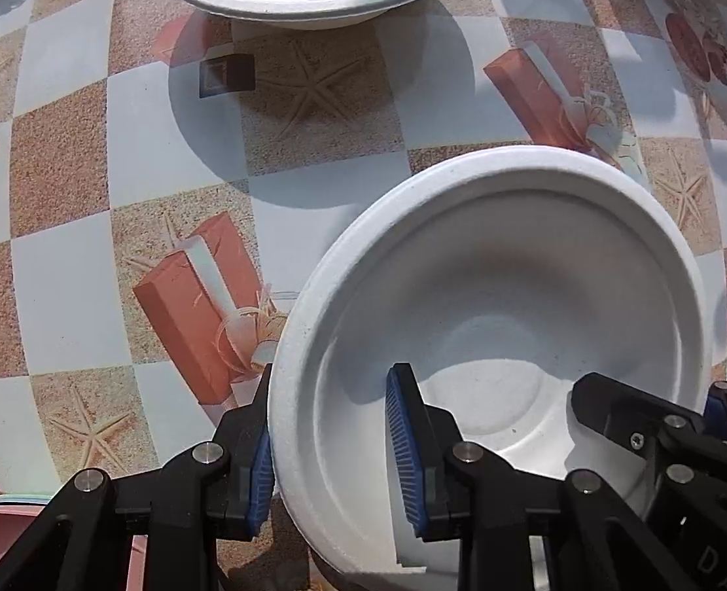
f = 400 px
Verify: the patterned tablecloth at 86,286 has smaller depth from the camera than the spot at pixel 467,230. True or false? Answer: false
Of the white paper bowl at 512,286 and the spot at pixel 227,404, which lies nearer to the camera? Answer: white paper bowl at 512,286
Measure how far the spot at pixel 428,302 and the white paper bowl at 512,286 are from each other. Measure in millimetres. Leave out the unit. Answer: 30
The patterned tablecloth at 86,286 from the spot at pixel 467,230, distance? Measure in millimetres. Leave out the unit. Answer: 149
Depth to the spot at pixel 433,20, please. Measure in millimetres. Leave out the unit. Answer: 146
